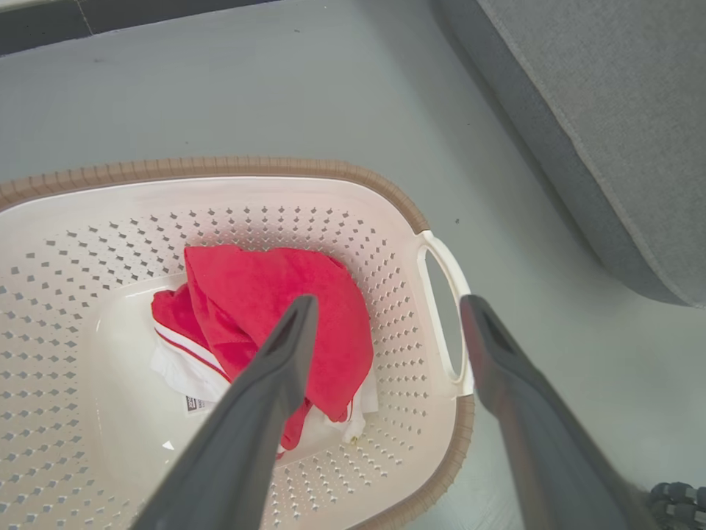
**Any idea how far the spot at pixel (134,30) is from the spot at pixel (571,87) in millimetres?**
465

**In terms of distance to the camera, which is greater: the spot at pixel (134,30) or the spot at pixel (511,148)?**
spot at pixel (511,148)

**Is the spot at pixel (556,24) nearer the camera than the spot at pixel (529,277) is? Yes or no?**
yes

**The spot at pixel (348,259) and the spot at pixel (495,403): which one is nearer to the camera?**
spot at pixel (495,403)

**Quick one: depth of the spot at pixel (571,87) in millimetres?**
332

